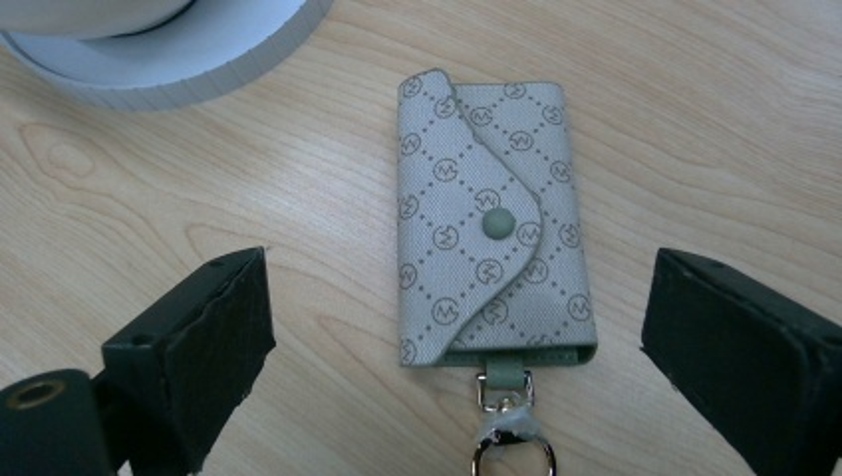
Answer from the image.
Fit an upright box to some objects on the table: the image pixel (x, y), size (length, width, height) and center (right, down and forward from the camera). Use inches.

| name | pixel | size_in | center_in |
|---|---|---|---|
| gray patterned key pouch | [491, 256] | [4.6, 2.5, 1.0] | [0.9, -0.1, 6.0] |

